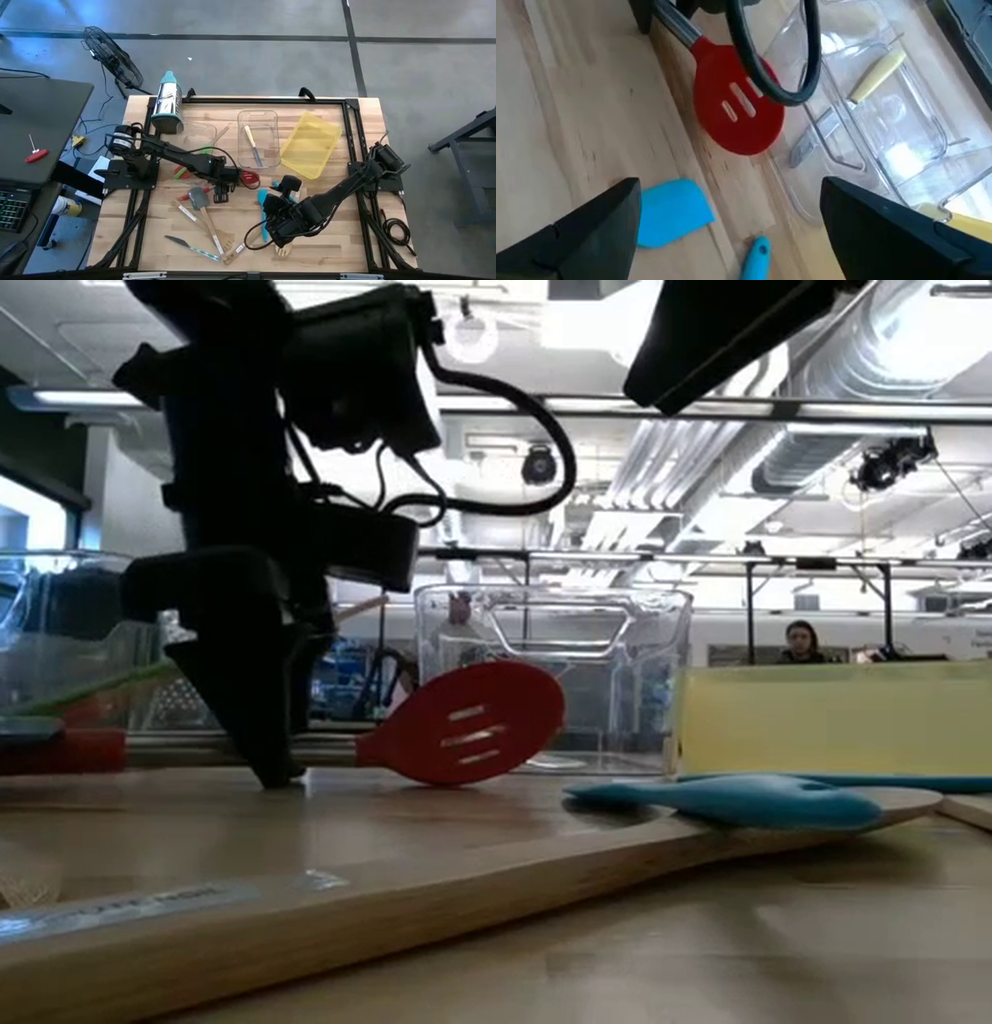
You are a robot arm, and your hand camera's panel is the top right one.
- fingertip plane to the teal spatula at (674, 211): 12.5 cm.
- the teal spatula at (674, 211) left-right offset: 3.2 cm left.
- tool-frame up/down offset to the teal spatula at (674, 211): 9.1 cm down.
